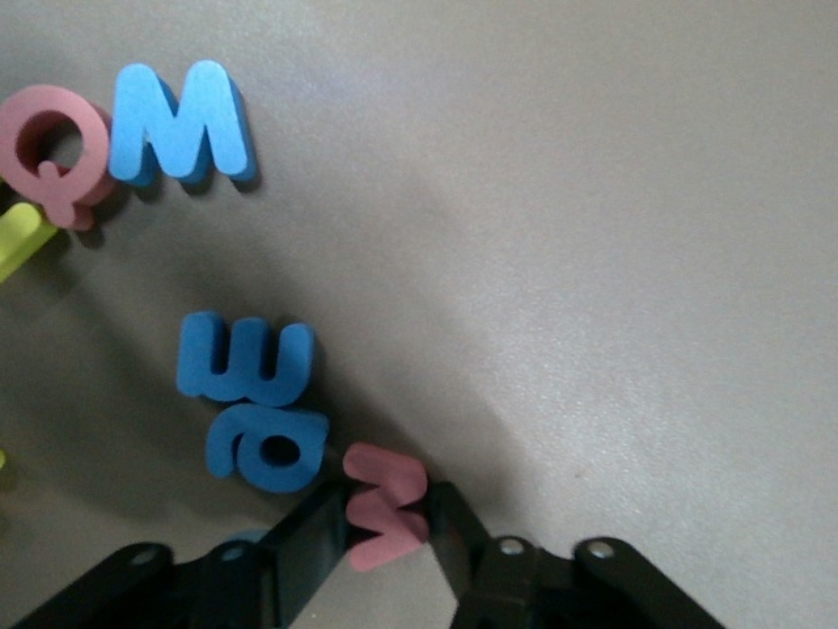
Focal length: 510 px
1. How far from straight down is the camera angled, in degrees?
2
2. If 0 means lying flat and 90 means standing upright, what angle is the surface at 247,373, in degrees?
1
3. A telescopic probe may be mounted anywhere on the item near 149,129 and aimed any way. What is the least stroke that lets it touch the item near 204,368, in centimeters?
3.7
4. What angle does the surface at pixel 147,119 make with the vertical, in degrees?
89
